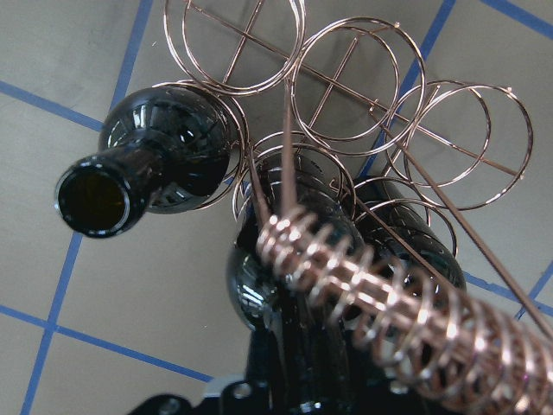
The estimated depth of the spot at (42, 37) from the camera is 34.8 centimeters.
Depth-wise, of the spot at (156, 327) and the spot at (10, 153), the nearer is the spot at (10, 153).
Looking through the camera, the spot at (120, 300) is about 43.7 centimeters away.
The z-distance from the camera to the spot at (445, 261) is 24.2 centimeters.
